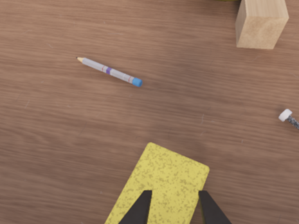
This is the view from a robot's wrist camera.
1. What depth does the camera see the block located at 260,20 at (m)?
0.282m
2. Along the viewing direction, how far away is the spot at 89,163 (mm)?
257mm
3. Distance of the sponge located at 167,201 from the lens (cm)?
18.8cm
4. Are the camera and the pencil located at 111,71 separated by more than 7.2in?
Yes
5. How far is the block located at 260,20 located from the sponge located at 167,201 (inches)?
10.1in
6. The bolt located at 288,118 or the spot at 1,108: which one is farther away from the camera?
The spot at 1,108
